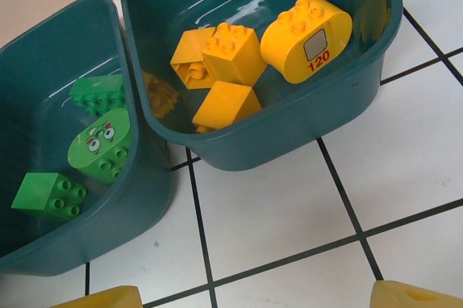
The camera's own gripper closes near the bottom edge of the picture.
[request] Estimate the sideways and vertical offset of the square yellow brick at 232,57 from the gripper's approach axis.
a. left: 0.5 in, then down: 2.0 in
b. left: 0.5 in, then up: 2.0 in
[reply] b
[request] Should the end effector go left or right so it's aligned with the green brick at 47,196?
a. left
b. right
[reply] a
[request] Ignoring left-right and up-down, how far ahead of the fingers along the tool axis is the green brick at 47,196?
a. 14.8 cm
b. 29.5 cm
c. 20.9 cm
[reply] a
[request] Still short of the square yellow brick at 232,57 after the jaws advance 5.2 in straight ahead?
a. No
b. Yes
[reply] b
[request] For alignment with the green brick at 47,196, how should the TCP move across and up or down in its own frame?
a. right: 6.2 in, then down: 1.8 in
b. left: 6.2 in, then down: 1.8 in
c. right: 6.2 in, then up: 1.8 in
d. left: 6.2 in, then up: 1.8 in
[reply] b
